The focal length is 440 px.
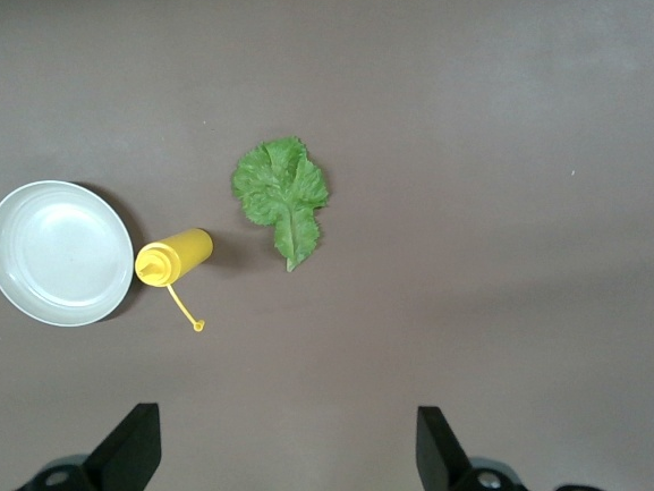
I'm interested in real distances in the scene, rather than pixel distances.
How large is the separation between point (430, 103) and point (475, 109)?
0.057 metres

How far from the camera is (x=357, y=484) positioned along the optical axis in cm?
65.9

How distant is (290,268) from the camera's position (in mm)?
597

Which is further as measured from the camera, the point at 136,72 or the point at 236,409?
the point at 236,409

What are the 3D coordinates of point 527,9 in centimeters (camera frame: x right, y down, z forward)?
(24.0, -28.2, 53.1)

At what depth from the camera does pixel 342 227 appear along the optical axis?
59.0cm

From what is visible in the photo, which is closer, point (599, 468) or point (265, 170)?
point (265, 170)

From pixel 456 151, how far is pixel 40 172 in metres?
0.560

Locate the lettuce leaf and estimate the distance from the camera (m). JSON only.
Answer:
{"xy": [282, 196], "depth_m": 0.573}

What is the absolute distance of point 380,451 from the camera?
2.119 feet

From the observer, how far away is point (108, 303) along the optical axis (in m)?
0.613

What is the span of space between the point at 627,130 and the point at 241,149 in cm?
48.7

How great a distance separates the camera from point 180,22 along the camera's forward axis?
0.552m

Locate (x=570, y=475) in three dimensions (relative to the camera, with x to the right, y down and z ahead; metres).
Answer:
(0.360, 0.340, 0.638)

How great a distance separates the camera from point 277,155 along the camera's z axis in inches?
22.33

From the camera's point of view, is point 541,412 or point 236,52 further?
point 541,412

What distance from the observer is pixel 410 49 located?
1.789 ft

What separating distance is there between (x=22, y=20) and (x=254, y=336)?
50.9cm
